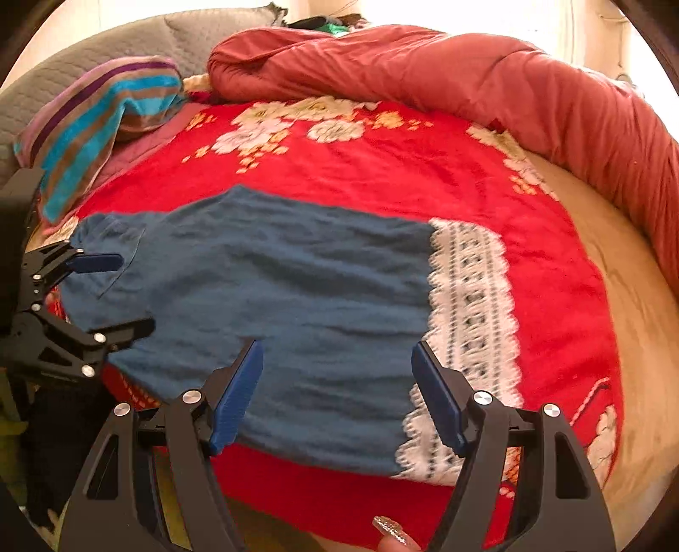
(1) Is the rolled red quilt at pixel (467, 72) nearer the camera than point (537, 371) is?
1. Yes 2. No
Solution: 2
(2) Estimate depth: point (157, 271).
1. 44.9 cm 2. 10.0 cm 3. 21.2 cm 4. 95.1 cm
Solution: 3
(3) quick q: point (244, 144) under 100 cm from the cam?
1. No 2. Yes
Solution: 2
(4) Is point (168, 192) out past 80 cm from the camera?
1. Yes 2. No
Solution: 2
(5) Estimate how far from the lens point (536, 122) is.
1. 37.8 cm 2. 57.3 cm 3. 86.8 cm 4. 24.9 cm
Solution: 1
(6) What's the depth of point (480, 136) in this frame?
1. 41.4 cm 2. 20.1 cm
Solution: 1
